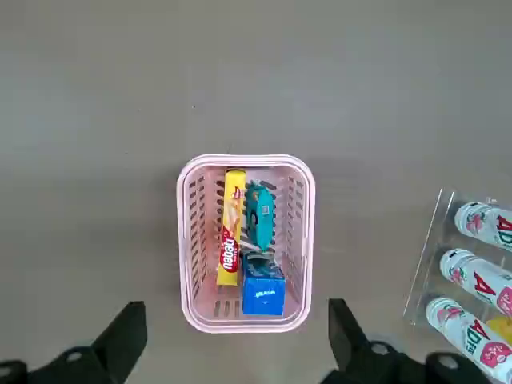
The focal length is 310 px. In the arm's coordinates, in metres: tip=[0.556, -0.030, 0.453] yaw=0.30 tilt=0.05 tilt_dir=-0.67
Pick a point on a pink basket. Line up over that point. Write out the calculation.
Pink basket: pixel (186, 265)
Where the gripper would land: (247, 186)
Error right in the image ≈ -0.092 m
Error up in the image ≈ -0.098 m
Image right, in the arm's axes = (cos(yaw), sin(yaw)) = (cos(0.30), sin(0.30)) = (0.955, 0.296)
Image up, in the arm's axes = (-sin(yaw), cos(yaw)) = (-0.296, 0.955)
Move = error right × image right + error up × image up = -0.092 × (0.955, 0.296) + (-0.098) × (-0.296, 0.955) = (-0.059, -0.121) m
New position = tip + move = (0.556, -0.030) + (-0.059, -0.121) = (0.497, -0.151) m
Length of the move = √((-0.059)² + (-0.121)²) = 0.135 m
Lined up before the move (within 0.02 m)? 0.135 ≥ 0.02, so no
